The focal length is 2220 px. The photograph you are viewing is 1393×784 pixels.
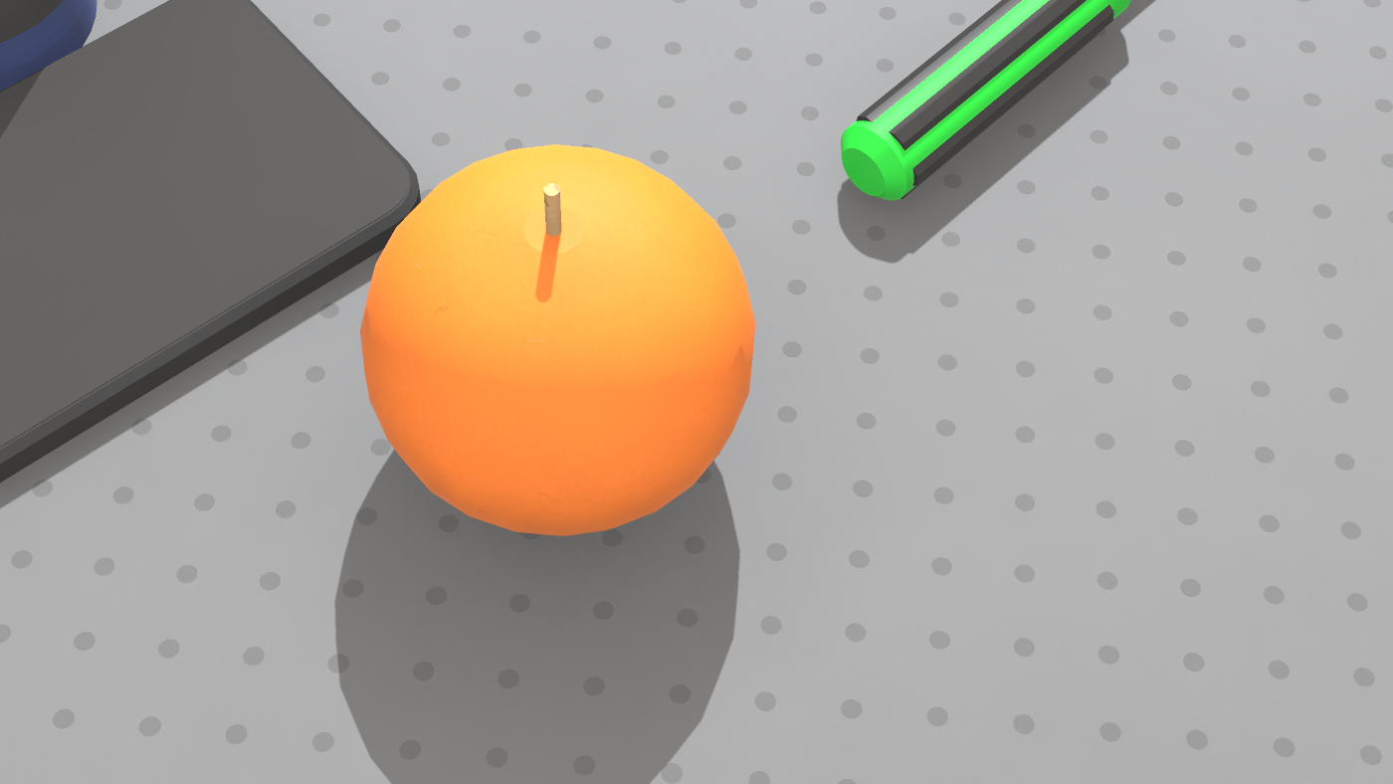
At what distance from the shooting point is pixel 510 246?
350 millimetres

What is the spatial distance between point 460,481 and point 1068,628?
109 millimetres

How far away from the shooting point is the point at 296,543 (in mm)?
389

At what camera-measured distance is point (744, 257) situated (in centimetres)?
42.6

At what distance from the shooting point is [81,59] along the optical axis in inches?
17.30

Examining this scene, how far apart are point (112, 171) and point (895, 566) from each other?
0.547 feet

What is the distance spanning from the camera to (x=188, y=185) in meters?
0.422

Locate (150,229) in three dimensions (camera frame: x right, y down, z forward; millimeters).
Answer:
(-102, -30, 416)

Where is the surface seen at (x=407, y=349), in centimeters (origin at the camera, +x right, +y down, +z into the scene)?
(-4.6, -0.7, 35.3)

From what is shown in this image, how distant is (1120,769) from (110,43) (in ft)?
0.788

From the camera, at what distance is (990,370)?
41.3cm

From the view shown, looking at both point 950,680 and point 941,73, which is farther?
point 941,73

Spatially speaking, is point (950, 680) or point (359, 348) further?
point (359, 348)

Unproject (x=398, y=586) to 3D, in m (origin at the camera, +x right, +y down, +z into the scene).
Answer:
(-0.052, 0.034, 0.385)

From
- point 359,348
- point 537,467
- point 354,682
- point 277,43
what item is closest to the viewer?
point 537,467

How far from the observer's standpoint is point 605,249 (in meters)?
0.351

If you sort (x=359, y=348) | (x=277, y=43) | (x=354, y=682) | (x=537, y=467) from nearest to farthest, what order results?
1. (x=537, y=467)
2. (x=354, y=682)
3. (x=359, y=348)
4. (x=277, y=43)

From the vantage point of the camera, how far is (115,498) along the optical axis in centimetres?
39.3

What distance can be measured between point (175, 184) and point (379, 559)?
0.290ft

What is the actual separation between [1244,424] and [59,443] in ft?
0.704

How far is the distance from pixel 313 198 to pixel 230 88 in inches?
1.31

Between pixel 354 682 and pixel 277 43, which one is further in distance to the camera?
pixel 277 43

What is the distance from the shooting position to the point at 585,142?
0.441 metres
